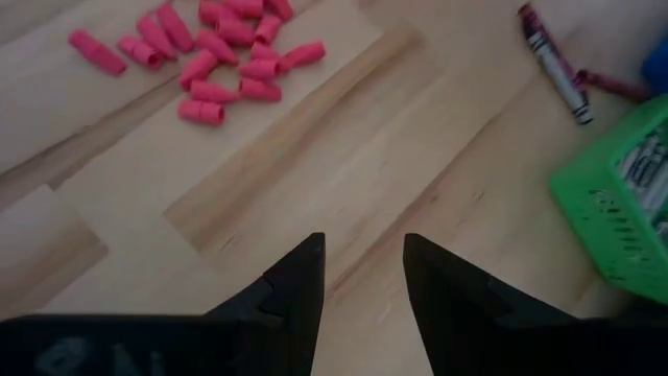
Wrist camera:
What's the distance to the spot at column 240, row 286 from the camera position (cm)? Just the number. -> 18.2
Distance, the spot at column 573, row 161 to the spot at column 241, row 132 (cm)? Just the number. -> 23.6
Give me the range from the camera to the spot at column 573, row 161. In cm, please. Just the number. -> 24.7
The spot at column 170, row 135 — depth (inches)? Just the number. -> 7.2
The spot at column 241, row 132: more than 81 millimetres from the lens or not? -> Yep
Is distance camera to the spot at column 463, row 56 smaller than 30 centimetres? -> Yep
